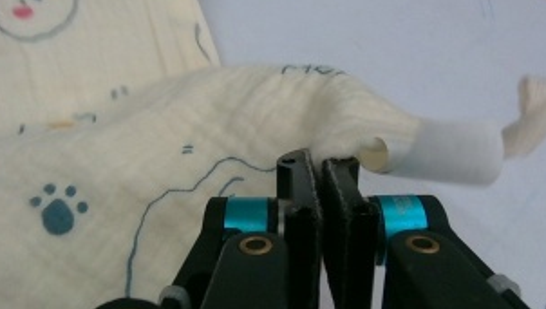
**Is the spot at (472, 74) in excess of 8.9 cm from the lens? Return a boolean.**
True

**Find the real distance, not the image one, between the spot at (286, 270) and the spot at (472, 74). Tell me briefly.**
Roughly 19.4 cm.

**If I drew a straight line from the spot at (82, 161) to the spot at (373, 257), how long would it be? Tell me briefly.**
~14.2 cm

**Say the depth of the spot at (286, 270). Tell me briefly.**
Around 6.4 cm.

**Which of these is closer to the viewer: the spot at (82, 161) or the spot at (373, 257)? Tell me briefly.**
It's the spot at (373, 257).

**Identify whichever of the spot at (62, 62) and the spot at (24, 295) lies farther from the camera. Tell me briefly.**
I think the spot at (62, 62).

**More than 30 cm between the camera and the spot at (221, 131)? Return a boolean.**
False

